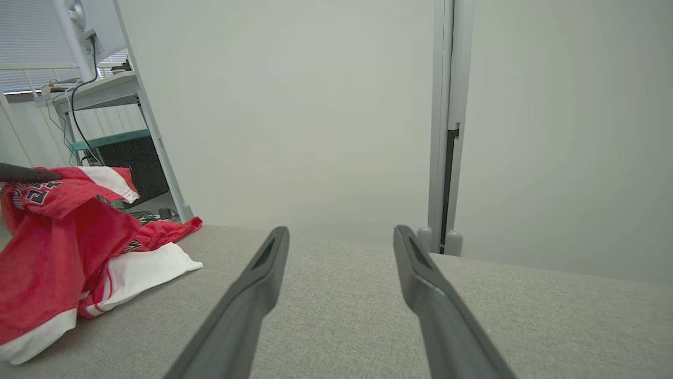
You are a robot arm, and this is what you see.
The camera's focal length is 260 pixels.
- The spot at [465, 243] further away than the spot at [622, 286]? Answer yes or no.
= yes
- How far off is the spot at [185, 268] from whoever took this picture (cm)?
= 36.8
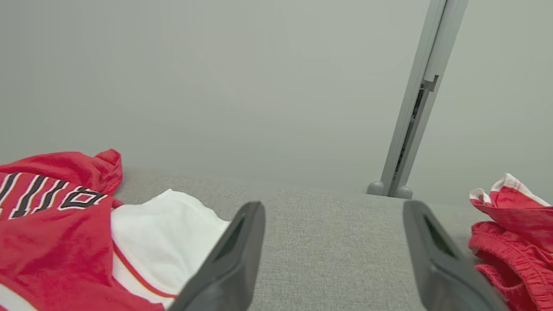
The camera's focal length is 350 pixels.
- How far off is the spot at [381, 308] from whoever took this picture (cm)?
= 26.2
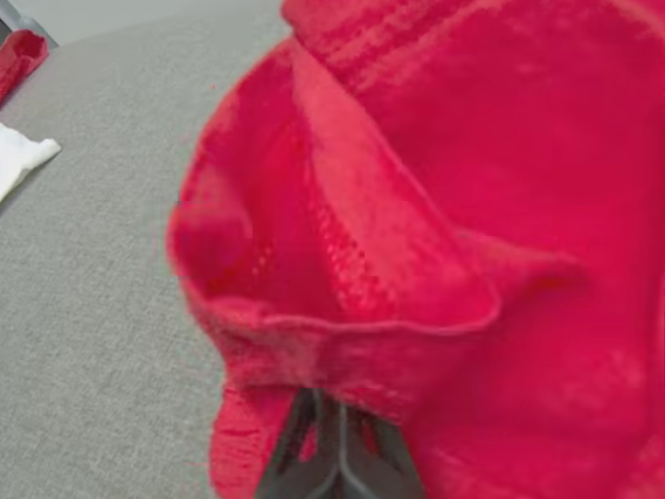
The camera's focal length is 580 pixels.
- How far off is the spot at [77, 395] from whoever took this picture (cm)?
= 18.5
